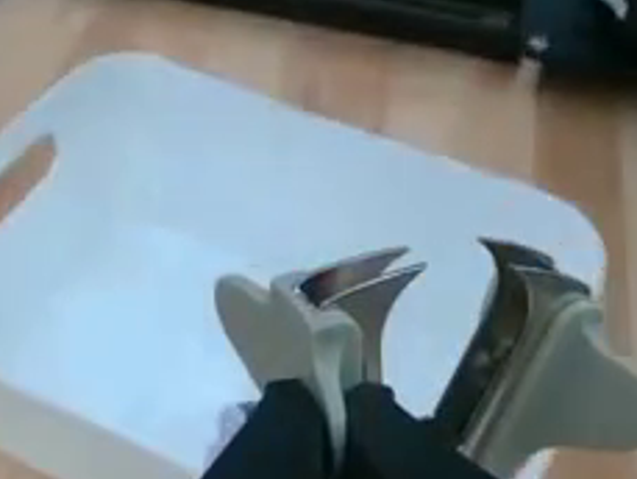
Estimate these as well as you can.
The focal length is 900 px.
The white bin near 109,285 and the pale staple remover near 541,357 differ in depth, and the closer of them is the pale staple remover.
Comparing the surface at 23,40 and the surface at 173,68, the more distant object is the surface at 23,40.
Depth-wise, of the surface at 310,374 and the surface at 321,460, the nearer is the surface at 321,460.
Between the surface at 474,6 and the surface at 290,265, the lens is nearest to the surface at 290,265.
The distance between the lens and the surface at 190,18 is 51.2 cm.
